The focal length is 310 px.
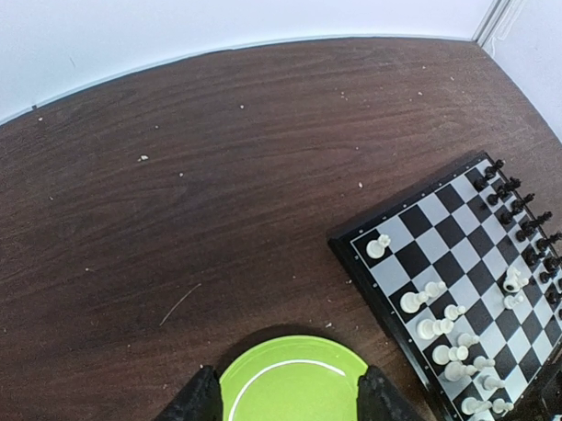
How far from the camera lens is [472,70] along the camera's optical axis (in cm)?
50.6

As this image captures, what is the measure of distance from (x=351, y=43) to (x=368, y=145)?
0.240m

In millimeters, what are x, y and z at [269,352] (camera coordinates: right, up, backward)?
(-10, -118, -240)

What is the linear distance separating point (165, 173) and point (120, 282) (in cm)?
12.9

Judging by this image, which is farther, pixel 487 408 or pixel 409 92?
pixel 409 92

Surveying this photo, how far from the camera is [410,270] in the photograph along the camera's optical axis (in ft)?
0.928

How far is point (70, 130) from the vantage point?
1.145ft

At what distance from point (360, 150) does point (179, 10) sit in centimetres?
32.6

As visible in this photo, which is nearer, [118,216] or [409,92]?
[118,216]

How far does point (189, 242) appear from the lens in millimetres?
295

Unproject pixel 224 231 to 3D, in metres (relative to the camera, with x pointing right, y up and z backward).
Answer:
(-0.056, -0.020, -0.303)

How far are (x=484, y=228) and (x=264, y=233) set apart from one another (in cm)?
25.8

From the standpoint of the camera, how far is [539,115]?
0.479 meters

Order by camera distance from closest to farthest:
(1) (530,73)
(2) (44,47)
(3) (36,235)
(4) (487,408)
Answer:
(4) (487,408)
(3) (36,235)
(2) (44,47)
(1) (530,73)

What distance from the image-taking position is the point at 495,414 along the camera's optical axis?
21.6 centimetres

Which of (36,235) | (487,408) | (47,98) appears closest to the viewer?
(487,408)

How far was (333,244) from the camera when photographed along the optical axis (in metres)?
0.294

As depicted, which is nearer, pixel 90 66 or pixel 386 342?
pixel 386 342

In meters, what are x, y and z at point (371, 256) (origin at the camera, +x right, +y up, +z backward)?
(0.086, -0.044, -0.286)

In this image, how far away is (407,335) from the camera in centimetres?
25.4

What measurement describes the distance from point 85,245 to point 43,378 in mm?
147

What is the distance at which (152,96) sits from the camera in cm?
38.3

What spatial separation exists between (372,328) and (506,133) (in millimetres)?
419
